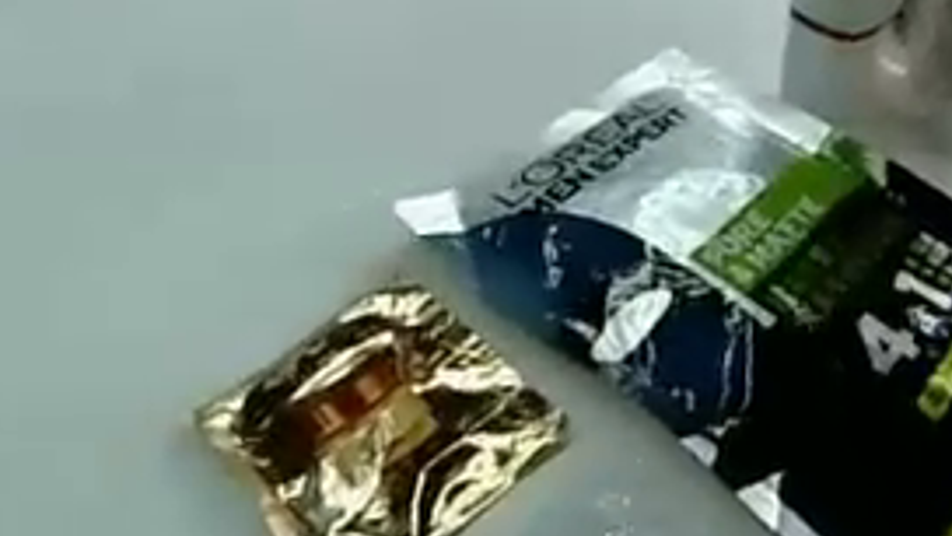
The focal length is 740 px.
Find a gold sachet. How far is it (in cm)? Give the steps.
Position in the image: (376, 439)
Edges: (267, 520), (486, 345)
Size in the image = √((486 - 267)² + (520 - 345)²) = 280 px
Actual size ≈ 6.2 cm
Depth = focal length · actual size / size in the image = 740 · 6.2 / 280 = 16.4 cm
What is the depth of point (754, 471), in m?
0.144
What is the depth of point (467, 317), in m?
0.174
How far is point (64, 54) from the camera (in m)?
0.289
